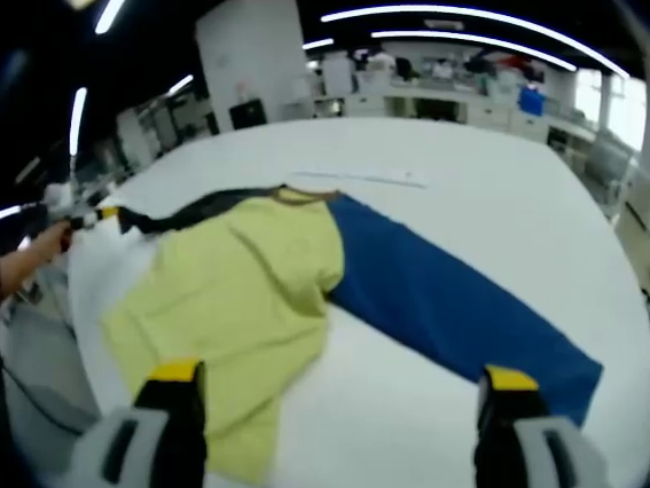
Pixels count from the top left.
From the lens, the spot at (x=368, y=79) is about 194 centimeters away.
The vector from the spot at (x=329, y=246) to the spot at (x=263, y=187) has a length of 28 centimeters.
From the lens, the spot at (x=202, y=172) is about 73 centimeters away.
